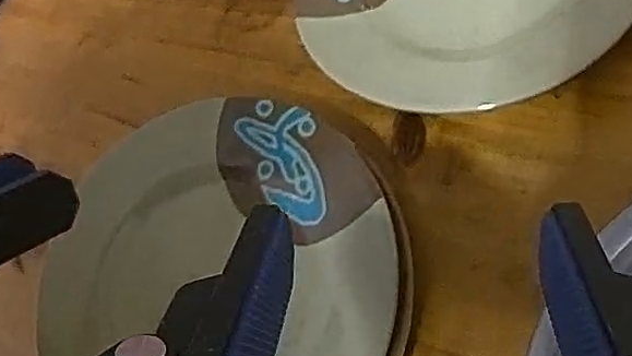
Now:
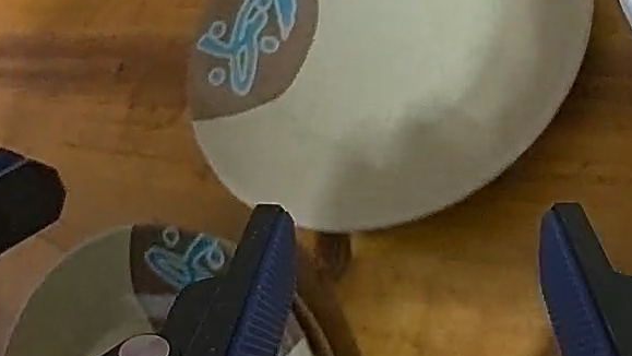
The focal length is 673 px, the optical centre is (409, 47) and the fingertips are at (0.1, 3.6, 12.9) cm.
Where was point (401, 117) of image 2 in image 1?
[482, 32]
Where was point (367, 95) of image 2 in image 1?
[454, 13]
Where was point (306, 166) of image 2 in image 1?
[393, 64]
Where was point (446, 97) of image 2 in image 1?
[523, 22]
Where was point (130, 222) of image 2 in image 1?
[223, 95]
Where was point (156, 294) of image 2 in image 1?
[241, 163]
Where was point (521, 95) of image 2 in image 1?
[588, 26]
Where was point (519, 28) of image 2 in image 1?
out of view
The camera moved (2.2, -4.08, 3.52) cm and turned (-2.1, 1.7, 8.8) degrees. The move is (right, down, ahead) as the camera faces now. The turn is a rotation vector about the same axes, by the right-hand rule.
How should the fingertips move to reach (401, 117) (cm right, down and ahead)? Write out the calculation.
Match in image 1: (482, 32)
Lens distortion: small
Corrected for the turn = (482, 32) rotated by (2.1, -1.7, -8.8) degrees = (457, -2)
Shift in y = -2 - 117 = -119 px
Pixels from centre = -2 - 47 = -49 px
Depth = (focal length * move down - pixels from centre * move ahead) / shift = (673 * (-4.08) - (-49) * 3.52) / (-119) = (-2745.84 - (-172.48)) / (-119) = -2573.36 / (-119) = 21.6 cm
Right of the camera = (x - centre x) * depth / focal length = (401 - 409) * 21.6 / 673 = -0.3 cm
Down from the camera = (y - centre y) * depth / focal length = (117 - 47) * 21.6 / 673 = 2.2 cm
Offset = (right, down, depth) - fingertips = (-0.3, 2.2, 21.6) - (0.1, 3.6, 12.9) = (-0.4, -1.4, 8.7) cm
If I closed now, would that point be between the fingertips? no
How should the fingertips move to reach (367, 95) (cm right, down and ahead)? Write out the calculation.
Match in image 1: (454, 13)
Lens distortion: small
Corrected for the turn = (454, 13) rotated by (2.1, -1.7, -8.8) degrees = (427, -17)
Shift in y = -17 - 95 = -112 px
Pixels from centre = -17 - 47 = -64 px
Depth = (focal length * move down - pixels from centre * move ahead) / shift = (673 * (-4.08) - (-64) * 3.52) / (-112) = (-2745.84 - (-225.28)) / (-112) = -2520.56 / (-112) = 22.5 cm
Right of the camera = (x - centre x) * depth / focal length = (367 - 409) * 22.5 / 673 = -1.4 cm
Down from the camera = (y - centre y) * depth / focal length = (95 - 47) * 22.5 / 673 = 1.6 cm
Offset = (right, down, depth) - fingertips = (-1.4, 1.6, 22.5) - (0.1, 3.6, 12.9) = (-1.5, -2.0, 9.6) cm
If I closed now, would that point be between the fingertips? no
